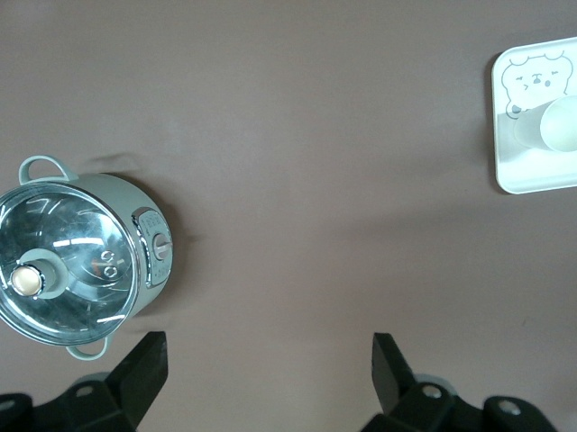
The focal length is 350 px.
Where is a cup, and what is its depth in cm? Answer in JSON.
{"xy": [545, 126], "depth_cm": 48.3}
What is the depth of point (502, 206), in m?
0.569
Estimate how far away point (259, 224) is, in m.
0.599
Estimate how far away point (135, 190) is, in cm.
56.3
